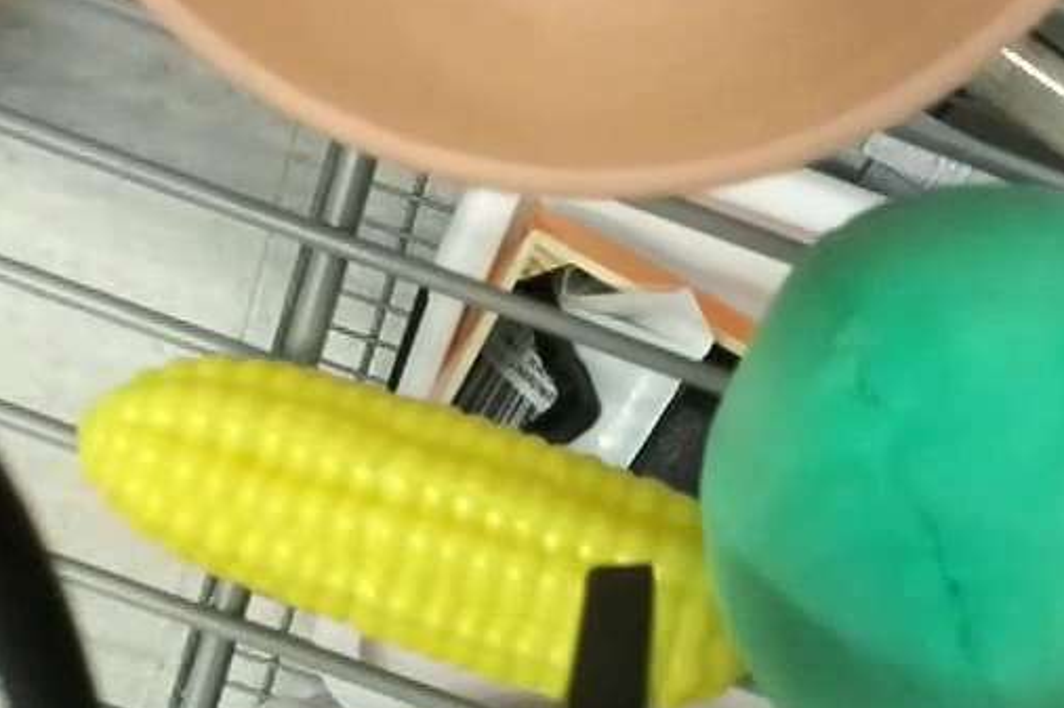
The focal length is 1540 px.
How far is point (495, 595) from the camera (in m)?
0.205
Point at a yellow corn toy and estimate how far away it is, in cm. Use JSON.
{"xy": [400, 522], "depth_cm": 20.5}
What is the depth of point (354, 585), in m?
0.204
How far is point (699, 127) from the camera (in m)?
0.174
